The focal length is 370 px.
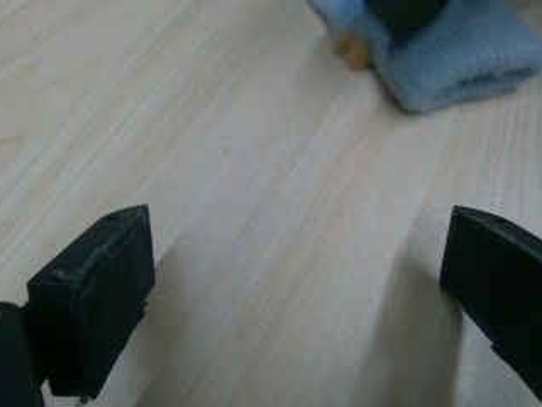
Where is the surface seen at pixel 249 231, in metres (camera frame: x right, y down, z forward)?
(-0.006, 0.008, 0.110)

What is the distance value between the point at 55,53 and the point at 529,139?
0.592ft

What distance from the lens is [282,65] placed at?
0.143 meters

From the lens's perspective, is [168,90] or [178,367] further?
[168,90]

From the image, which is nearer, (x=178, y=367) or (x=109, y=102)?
(x=178, y=367)

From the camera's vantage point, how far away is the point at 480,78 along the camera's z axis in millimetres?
128

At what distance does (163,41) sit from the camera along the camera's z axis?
149 millimetres

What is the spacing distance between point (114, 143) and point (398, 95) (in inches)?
3.92

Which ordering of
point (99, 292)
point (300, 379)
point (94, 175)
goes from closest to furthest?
point (99, 292)
point (300, 379)
point (94, 175)

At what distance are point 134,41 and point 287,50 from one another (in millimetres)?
62

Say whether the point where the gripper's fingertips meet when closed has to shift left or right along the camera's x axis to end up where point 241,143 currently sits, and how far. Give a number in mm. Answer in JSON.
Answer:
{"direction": "left", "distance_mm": 18}

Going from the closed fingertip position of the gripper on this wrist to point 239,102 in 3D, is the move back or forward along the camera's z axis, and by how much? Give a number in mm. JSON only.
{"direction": "forward", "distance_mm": 20}

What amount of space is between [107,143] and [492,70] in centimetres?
13.1

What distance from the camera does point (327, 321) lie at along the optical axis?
98 mm

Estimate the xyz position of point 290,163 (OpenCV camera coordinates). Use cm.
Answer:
(0.6, -1.3, 12.2)

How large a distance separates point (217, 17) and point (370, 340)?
0.138m

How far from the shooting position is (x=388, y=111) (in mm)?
133

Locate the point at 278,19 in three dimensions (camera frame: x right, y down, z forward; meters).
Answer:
(0.003, -0.078, 0.156)

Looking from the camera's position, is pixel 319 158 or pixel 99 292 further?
pixel 319 158

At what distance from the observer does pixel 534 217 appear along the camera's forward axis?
0.371 ft

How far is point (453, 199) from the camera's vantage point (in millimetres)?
116

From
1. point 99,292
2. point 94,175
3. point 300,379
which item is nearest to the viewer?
point 99,292

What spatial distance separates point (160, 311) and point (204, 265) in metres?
0.017

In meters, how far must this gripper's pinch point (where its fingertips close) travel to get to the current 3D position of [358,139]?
0.039

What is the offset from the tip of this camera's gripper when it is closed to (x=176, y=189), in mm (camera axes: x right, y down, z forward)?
(-38, -12, 3)

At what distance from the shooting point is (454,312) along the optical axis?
10.0cm

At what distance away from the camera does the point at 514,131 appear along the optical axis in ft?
0.423
